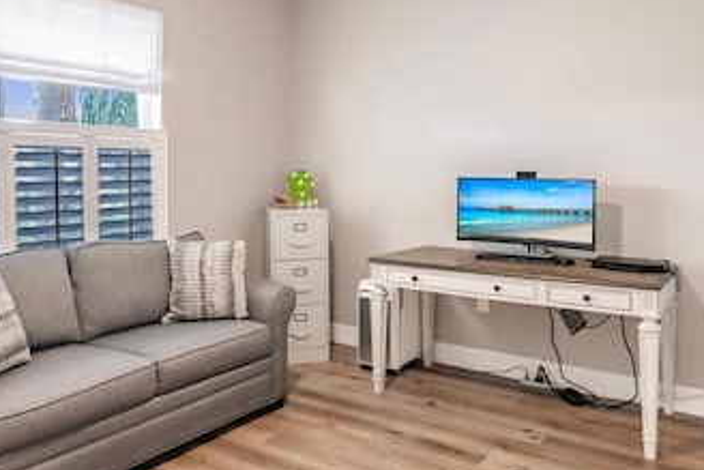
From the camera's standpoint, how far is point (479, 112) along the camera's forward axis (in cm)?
365

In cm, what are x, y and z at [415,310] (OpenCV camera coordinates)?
(40, 45, 376)

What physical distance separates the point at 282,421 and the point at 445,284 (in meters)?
1.07

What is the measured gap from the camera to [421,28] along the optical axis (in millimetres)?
3822

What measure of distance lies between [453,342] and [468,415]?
2.49 ft

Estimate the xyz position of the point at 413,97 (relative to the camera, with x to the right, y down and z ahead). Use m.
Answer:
(0.41, -0.92, 3.90)

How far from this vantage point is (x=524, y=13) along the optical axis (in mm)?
3432

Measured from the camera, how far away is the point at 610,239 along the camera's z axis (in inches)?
129

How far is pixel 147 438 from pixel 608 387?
7.71 ft

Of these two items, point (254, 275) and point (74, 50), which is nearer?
point (74, 50)

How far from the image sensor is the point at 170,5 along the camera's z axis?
357 cm

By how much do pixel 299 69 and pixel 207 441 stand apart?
269cm

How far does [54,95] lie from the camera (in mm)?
3159

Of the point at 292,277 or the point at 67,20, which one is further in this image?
the point at 292,277

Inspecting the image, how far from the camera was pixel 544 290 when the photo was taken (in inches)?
113

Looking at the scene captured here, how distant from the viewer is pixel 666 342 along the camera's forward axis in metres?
3.07

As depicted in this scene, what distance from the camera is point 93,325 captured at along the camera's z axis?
2.92 metres

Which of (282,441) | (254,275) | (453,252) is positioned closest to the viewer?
(282,441)

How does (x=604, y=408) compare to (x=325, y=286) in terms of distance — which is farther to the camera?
(x=325, y=286)

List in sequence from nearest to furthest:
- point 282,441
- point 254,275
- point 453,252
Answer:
point 282,441
point 453,252
point 254,275

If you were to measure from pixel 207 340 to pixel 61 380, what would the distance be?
0.67m

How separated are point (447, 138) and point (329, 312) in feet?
4.81

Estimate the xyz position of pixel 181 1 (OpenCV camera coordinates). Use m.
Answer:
(-1.05, -1.45, 3.63)
